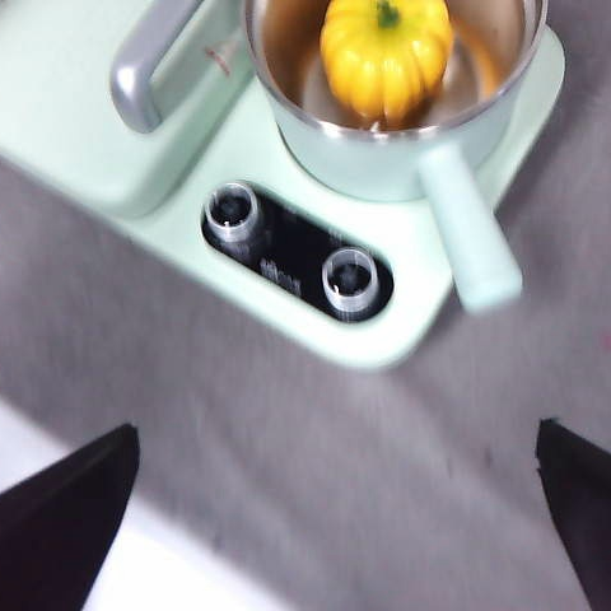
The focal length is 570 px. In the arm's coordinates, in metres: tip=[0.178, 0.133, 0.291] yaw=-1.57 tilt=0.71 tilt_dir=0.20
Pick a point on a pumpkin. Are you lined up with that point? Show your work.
Pumpkin: at (387, 54)
Where the gripper would land if lowered straight down: (401, 478)
Error right in the picture ≈ 0.003 m
Error up in the picture ≈ 0.229 m
Picture right, in the arm's axes = (cos(yaw), sin(yaw)) = (cos(-1.57), sin(-1.57)) = (0.001, -1.000)
Picture up, in the arm's axes = (-sin(yaw), cos(yaw)) = (1.000, 0.001)
Move = error right × picture right + error up × picture up = 0.003 × (0.001, -1.000) + 0.229 × (1.000, 0.001) = (0.229, -0.003) m
Target = tip + move = (0.178, 0.133) + (0.229, -0.003) = (0.407, 0.130) m
Length of the move = √(0.229² + (-0.003)²) = 0.229 m
Lined up (within 0.02 m)? 0.229 ≥ 0.02, so no
